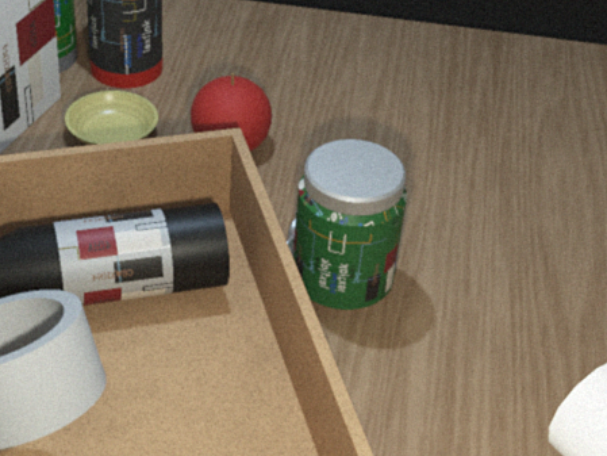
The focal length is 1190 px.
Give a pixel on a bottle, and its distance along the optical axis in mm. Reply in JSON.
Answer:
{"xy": [79, 260], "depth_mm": 791}

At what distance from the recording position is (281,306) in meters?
0.791

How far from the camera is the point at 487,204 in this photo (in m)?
0.954

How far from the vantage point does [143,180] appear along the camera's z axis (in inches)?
34.61

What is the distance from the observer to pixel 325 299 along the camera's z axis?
84.1cm

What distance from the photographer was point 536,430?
0.781 metres

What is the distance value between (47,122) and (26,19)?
0.326 feet

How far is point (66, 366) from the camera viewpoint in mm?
637

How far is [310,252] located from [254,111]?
0.548 ft

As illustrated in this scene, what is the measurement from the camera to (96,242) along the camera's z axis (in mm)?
797

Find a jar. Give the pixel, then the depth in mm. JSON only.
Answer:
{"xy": [349, 223], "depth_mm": 793}

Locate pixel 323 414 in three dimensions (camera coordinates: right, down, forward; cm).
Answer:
(1.2, 11.2, 72.1)

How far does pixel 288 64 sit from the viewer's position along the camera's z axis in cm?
108.9

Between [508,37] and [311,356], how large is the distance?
527mm

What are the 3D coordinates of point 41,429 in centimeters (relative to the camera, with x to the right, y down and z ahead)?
(-14.1, 10.8, 63.2)
